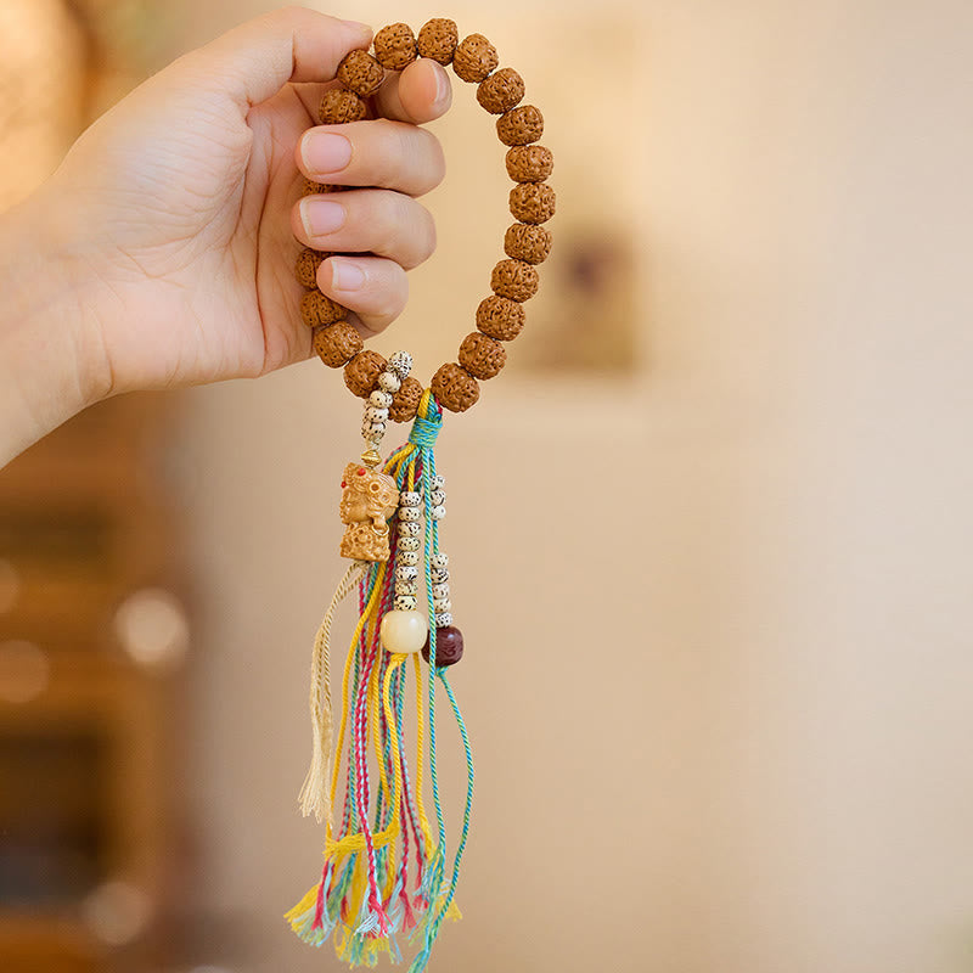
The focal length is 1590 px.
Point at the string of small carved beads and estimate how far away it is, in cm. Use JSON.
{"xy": [516, 240], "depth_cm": 38.1}
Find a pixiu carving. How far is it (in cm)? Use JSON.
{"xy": [366, 512], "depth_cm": 36.8}
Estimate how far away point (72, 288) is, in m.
0.39
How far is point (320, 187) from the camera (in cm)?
39.6
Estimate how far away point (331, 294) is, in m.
0.39
